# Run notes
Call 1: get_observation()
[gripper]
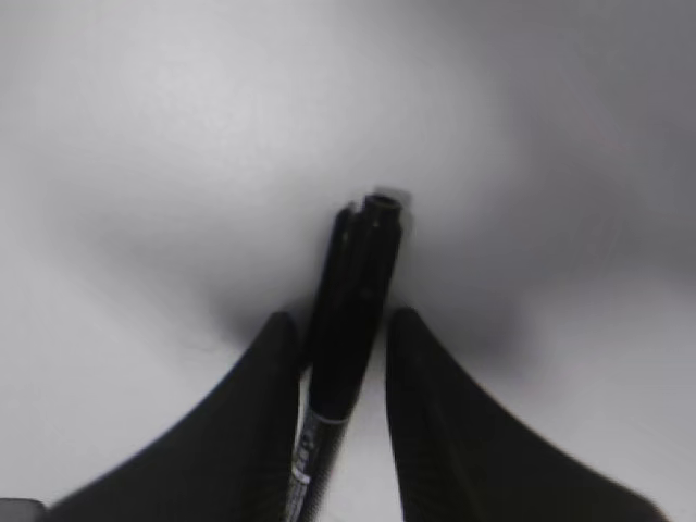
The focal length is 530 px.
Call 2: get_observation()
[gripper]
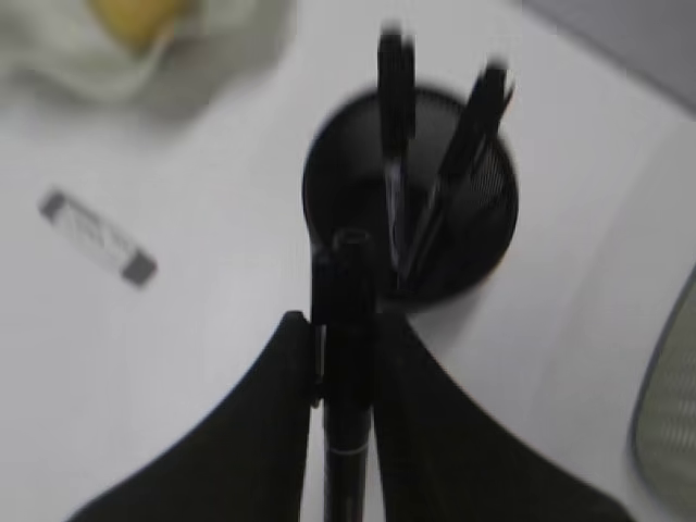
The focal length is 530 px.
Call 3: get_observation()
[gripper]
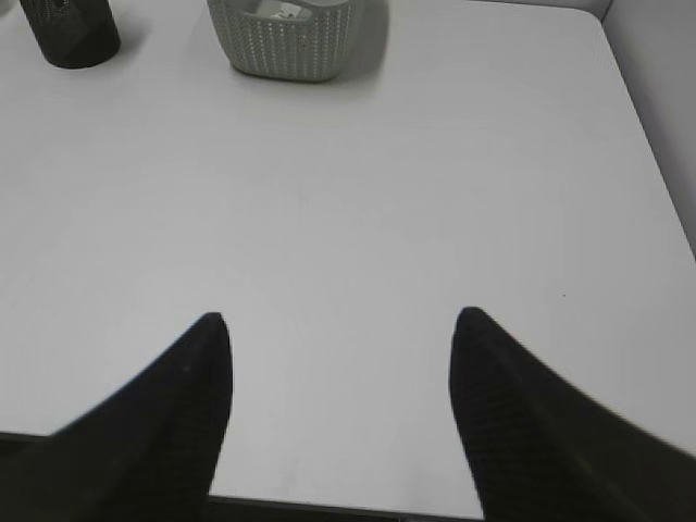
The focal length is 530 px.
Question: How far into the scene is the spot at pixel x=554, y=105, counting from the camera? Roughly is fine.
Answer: The camera is 0.53 m from the spot at pixel x=554, y=105.

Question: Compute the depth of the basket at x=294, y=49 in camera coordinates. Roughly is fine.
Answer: I'd estimate 0.51 m.

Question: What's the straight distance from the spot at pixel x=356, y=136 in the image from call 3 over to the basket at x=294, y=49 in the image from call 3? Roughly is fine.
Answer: Close to 0.10 m.

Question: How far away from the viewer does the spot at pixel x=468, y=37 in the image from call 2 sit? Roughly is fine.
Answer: Maybe 0.29 m.

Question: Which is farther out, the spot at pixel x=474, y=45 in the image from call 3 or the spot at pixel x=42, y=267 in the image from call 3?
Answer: The spot at pixel x=474, y=45 in the image from call 3 sits farther back.

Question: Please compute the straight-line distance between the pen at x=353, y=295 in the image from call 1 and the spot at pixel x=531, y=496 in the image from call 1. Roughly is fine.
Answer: I'd say 0.05 m.

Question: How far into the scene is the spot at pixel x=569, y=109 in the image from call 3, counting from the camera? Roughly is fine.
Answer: Around 0.53 m.

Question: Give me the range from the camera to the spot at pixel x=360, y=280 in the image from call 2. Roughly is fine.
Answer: Close to 0.10 m.

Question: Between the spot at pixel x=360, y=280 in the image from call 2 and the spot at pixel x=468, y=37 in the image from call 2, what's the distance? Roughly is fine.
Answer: Around 0.23 m.

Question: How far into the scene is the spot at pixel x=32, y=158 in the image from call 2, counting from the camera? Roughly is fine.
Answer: Estimated at 0.27 m.

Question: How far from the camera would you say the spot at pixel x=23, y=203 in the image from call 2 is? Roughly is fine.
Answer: It's 0.27 m away.

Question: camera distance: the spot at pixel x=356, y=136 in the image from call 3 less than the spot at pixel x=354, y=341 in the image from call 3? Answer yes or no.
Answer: no

